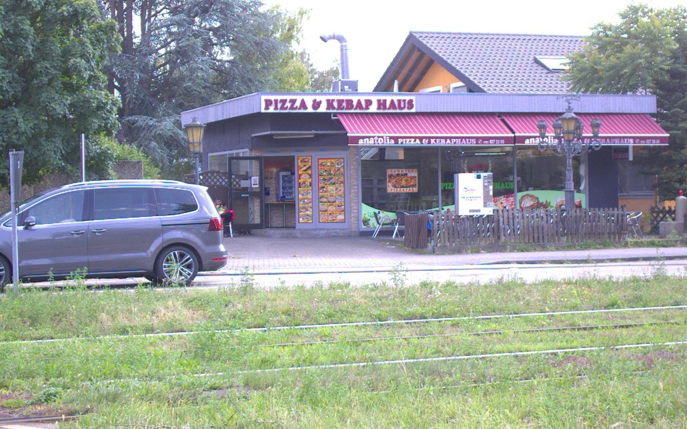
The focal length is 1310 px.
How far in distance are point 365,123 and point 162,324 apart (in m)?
21.6

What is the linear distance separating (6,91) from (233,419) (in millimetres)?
23272

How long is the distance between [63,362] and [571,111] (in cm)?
2823

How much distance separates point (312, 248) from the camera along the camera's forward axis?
33.0m

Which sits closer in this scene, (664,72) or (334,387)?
(334,387)

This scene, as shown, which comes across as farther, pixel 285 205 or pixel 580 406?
pixel 285 205

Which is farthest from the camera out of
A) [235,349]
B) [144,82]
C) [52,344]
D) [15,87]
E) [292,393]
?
[144,82]

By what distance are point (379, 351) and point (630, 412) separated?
4533 millimetres

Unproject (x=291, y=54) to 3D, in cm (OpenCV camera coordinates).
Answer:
(-287, -873, 7220)

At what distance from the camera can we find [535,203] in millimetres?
37999

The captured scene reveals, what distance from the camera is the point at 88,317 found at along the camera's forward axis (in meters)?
13.8

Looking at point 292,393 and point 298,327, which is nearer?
point 292,393

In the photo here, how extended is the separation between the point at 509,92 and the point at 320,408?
35774 mm

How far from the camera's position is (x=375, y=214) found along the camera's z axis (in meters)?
36.8

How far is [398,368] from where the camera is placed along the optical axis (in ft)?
34.3

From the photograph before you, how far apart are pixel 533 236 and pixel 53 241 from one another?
15638mm

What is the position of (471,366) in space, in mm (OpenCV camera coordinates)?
(1024, 1204, 10472)

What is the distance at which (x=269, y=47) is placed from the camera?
6263 cm

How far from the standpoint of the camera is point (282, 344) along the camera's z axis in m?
12.7

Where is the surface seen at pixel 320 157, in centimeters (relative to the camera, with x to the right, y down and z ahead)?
(-66, -161, 3760)

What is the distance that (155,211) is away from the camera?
20660 mm

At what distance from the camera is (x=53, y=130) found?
3051 cm

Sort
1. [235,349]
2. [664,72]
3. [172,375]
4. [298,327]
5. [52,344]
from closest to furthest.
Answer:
[172,375] → [235,349] → [52,344] → [298,327] → [664,72]
